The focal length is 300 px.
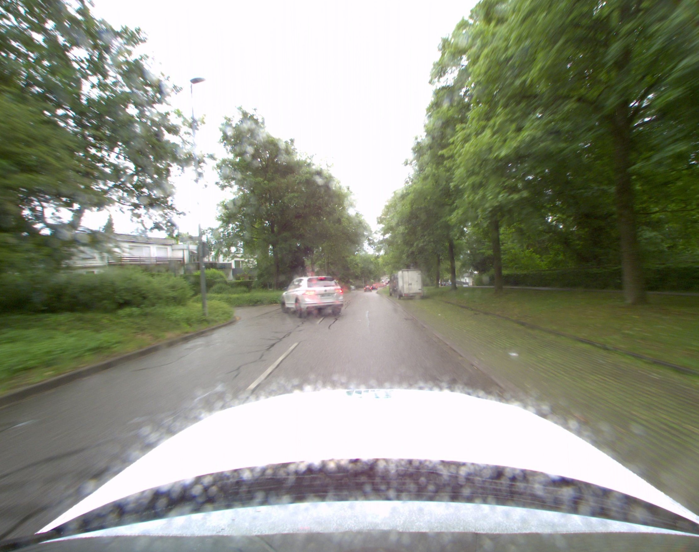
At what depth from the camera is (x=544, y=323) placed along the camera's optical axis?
7469mm

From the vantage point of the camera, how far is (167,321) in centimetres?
967

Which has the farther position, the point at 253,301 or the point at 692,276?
the point at 253,301

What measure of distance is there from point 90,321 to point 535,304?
13330mm

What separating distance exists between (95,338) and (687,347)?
11495 millimetres

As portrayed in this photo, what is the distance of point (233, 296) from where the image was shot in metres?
23.3

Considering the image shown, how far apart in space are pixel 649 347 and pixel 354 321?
737 cm

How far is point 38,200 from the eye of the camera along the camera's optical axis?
24.8ft

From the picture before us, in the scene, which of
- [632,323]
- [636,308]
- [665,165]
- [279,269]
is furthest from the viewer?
[279,269]

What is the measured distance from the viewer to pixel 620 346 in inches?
198

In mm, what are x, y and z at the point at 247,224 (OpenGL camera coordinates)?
(-9021, 4527, -27510)

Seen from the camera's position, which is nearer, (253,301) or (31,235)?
(31,235)

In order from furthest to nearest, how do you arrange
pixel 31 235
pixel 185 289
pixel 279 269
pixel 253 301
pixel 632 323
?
1. pixel 279 269
2. pixel 253 301
3. pixel 185 289
4. pixel 31 235
5. pixel 632 323

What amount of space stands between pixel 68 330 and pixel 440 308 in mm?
11952

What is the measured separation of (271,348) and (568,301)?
30.9 ft

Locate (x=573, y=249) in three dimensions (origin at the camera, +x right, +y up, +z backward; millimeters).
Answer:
(13561, 1566, -17447)

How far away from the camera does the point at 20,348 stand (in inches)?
222

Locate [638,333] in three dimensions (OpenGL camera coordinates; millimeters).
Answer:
(5615, -1099, -5551)

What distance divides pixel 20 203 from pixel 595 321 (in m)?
13.0

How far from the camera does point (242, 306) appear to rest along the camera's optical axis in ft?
73.3

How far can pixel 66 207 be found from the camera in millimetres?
7374

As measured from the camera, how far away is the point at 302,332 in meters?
8.44

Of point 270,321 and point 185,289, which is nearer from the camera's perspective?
point 270,321
